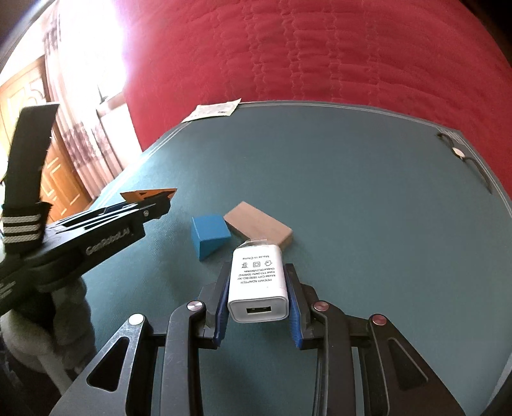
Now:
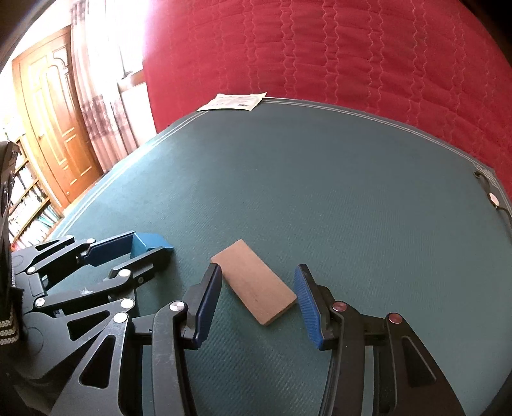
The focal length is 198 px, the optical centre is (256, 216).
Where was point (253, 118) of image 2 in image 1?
[233, 121]
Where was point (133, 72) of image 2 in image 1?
[110, 97]
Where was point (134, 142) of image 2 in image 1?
[118, 165]
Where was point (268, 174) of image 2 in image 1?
[253, 159]
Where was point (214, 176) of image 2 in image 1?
[210, 167]
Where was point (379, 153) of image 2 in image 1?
[343, 131]
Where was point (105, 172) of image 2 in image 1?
[93, 198]
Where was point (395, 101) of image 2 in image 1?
[355, 87]
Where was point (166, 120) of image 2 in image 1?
[152, 137]
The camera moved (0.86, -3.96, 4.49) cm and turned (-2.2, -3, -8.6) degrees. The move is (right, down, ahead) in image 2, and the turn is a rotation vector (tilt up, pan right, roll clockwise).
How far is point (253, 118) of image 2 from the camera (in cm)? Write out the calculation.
Match in image 1: (233, 121)
Lens distortion: too large to triangulate
Estimated depth ≈ 33.0 cm
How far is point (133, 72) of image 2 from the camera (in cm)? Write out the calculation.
Match in image 1: (110, 97)
Lens distortion: too large to triangulate
Estimated depth ≈ 111.5 cm
